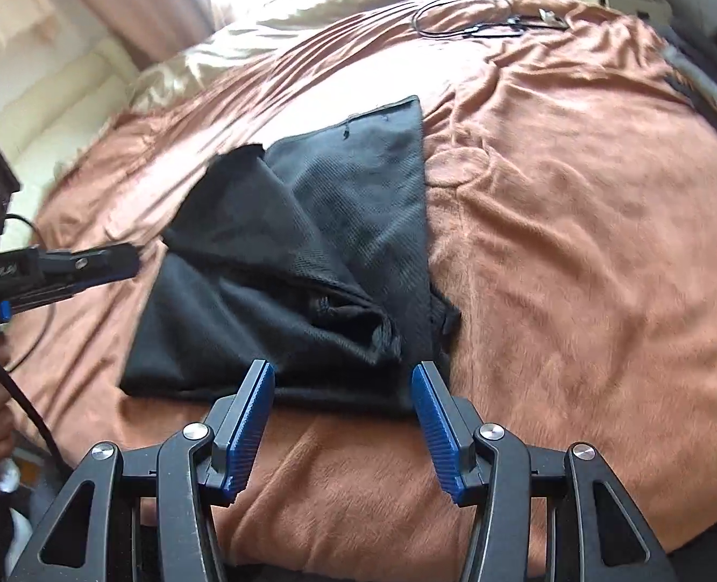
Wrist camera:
Depth estimate for the spot at [213, 293], please.

~8.7 in

what is distance of the spot at [609, 185] to the camera

~6.4 in

What's the distance to the spot at [354, 563] from the camera position?

~4.6 in

Depth to the spot at [223, 387], please.

~7.4 in

Taking the spot at [373, 253] as the reference, how far behind it is the spot at [385, 137] in depth?

~2.5 in

Is the spot at [190, 268] less than 20 in away from where the picture was taken?

yes

